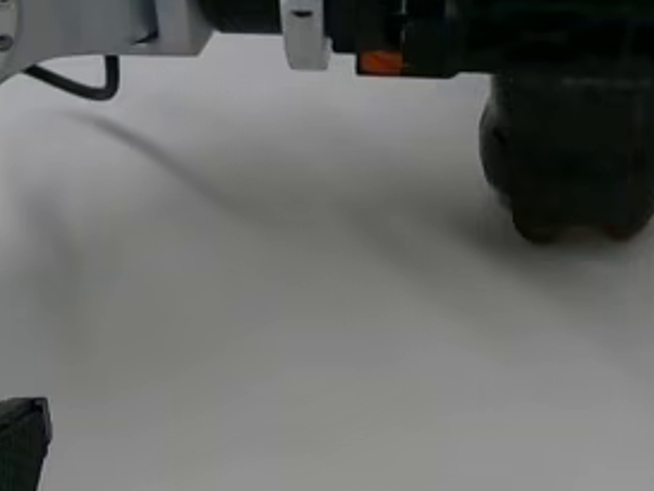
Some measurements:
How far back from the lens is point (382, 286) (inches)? 11.8 in
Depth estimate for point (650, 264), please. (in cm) 29.5 cm
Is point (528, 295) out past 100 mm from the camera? yes
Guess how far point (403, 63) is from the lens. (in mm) 253 mm
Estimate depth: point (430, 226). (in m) 0.316 m
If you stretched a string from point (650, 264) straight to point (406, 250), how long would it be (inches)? 2.9 in
